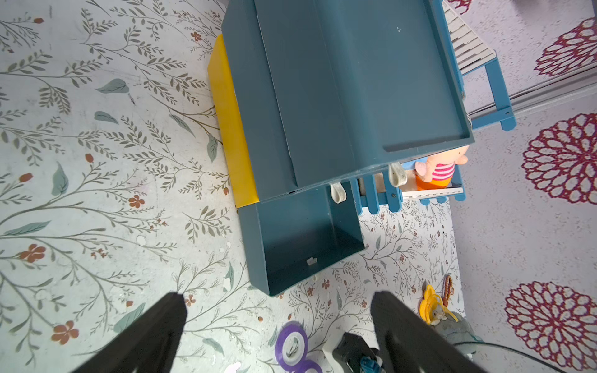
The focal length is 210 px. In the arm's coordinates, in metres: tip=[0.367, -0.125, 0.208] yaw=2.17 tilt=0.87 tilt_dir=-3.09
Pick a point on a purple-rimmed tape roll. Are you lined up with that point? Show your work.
Purple-rimmed tape roll: pixel (293, 330)
Spot straight below the gripper: (199, 262)
Offset right in the picture ~ 0.141 m
Offset up in the picture ~ -0.099 m
Picture right, in the arm's axes = (cos(yaw), sin(yaw)) = (cos(2.17), sin(2.17)) = (-0.564, 0.826)
Picture up, in the arm's axes = (-sin(yaw), cos(yaw)) = (-0.826, -0.564)
Move = offset right * picture right + offset up * picture up = 0.141 * (-0.564, 0.826) + (-0.099) * (-0.826, -0.564) = (0.002, 0.172) m
New position = tip + move = (0.367, -0.125) + (0.002, 0.172) = (0.369, 0.047) m
Length of the move = sqrt(0.002**2 + 0.172**2) = 0.172 m
Lined up (within 0.02 m)? 0.172 >= 0.02, so no
